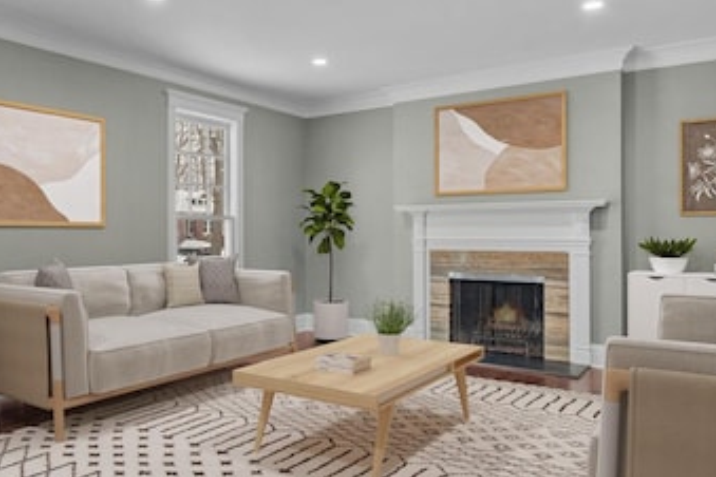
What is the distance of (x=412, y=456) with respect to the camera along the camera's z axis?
3.12 meters

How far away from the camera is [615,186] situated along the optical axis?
5.35 meters

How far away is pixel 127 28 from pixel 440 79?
9.70 feet

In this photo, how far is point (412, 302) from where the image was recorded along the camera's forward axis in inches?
244

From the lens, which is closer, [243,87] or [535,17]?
[535,17]

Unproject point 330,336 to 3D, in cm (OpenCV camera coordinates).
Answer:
(-31, 101, 647)

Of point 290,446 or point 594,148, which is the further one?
point 594,148

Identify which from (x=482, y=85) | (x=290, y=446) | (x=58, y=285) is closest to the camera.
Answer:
(x=290, y=446)

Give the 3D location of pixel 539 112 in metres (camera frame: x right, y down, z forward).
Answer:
(1.55, -1.09, 5.64)

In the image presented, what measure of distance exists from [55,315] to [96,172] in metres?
1.86

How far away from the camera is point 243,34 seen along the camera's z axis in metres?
4.63

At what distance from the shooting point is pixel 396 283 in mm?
6499

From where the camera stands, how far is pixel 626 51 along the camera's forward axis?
522cm

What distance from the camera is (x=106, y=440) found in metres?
3.21

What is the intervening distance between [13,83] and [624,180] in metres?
4.79

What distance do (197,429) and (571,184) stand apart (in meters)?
3.73

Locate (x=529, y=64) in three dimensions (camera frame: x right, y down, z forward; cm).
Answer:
(145, -151, 562)

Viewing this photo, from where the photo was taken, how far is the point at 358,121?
689cm

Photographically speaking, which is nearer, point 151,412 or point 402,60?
point 151,412

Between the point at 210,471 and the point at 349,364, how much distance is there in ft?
2.72

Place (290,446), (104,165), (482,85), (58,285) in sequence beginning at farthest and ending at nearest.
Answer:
1. (482,85)
2. (104,165)
3. (58,285)
4. (290,446)

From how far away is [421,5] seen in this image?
418 cm

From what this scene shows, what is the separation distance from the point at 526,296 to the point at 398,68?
2.34 metres
